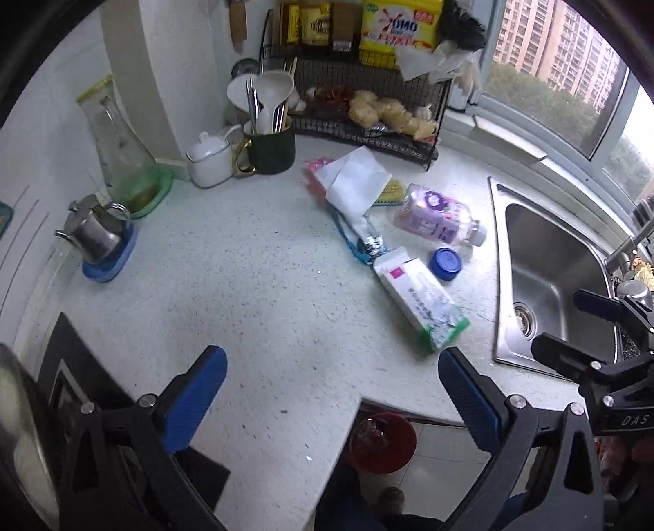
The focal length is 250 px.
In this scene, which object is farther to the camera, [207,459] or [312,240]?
[312,240]

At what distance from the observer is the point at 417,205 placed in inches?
12.11

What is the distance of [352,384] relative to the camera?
244 millimetres

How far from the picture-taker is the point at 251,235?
0.34 m

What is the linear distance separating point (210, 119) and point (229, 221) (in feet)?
0.76

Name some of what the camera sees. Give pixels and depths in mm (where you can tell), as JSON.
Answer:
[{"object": "table", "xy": [254, 294], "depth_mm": 292}, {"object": "black wire rack", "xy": [368, 127]}]

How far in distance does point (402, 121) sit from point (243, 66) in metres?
0.30

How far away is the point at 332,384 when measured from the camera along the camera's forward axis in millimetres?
244

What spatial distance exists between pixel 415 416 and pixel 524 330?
0.47m

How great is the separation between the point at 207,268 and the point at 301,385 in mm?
194

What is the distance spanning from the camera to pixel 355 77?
377mm

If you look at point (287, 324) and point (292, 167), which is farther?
point (292, 167)

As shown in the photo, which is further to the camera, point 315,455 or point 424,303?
point 424,303

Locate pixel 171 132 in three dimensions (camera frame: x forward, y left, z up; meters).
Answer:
(0.316, 0.271, 0.244)

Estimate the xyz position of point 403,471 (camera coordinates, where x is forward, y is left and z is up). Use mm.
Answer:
(729, -290, -769)

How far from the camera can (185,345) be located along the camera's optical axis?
255 mm

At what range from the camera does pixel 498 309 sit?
11.37 inches

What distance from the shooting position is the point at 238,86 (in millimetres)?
321
